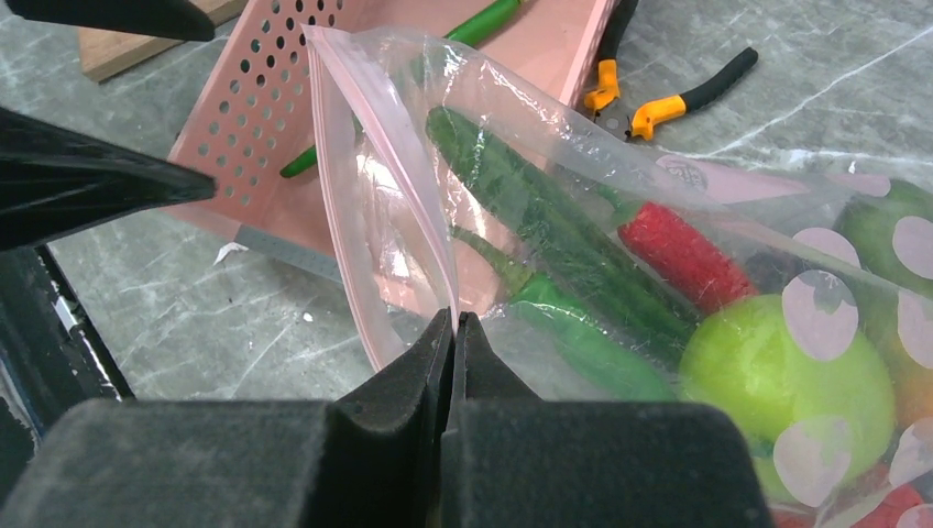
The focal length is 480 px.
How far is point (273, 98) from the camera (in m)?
0.326
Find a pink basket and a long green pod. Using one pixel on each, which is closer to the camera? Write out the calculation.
Pink basket: at (248, 132), depth ≈ 31.4 cm
Long green pod: at (611, 365), depth ≈ 21.1 cm
Comparison: 21.1 < 31.4
Closer: long green pod
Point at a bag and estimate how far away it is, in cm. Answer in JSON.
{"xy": [652, 290], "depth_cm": 20.9}
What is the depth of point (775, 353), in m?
0.186
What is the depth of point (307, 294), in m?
0.333
